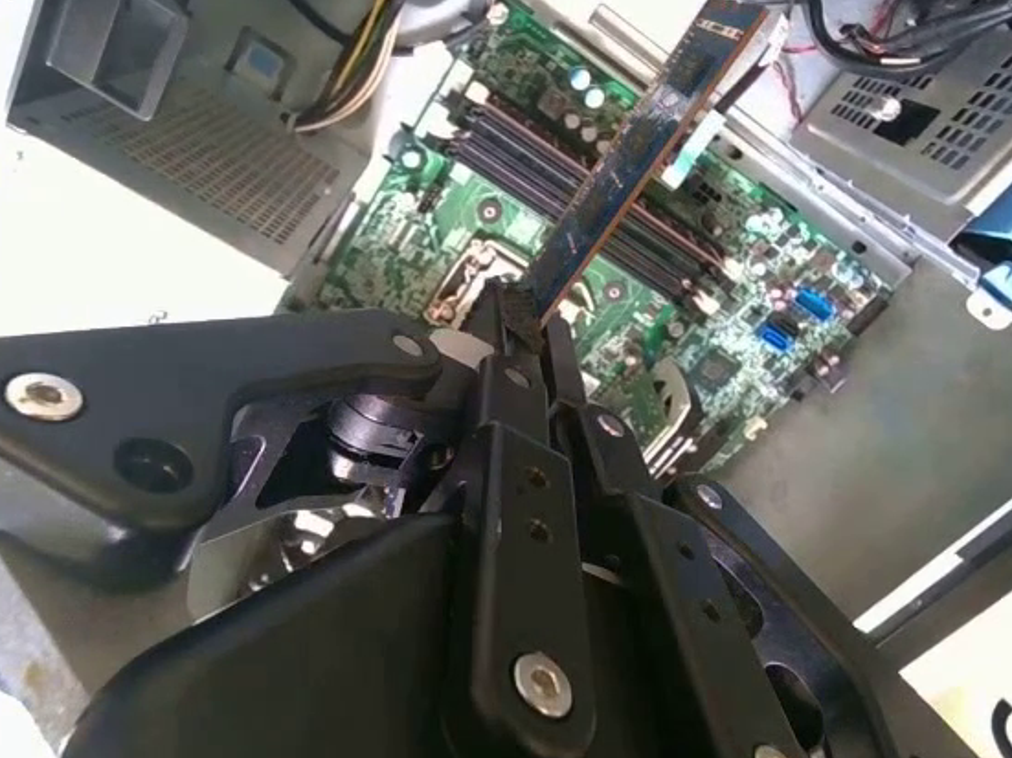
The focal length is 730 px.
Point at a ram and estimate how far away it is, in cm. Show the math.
Pixel: (649, 134)
Opposite edges: (536, 299), (739, 5)
Size in pixels = sqrt((739 - 536)^2 + (299 - 5)^2) = 357 px
Physical size: about 7.0 cm
Depth = focal length * physical size / size in pixels = 730 * 7.0 / 357 = 14.3 cm
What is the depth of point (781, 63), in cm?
32.8
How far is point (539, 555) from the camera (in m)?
0.078
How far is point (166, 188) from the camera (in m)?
0.211
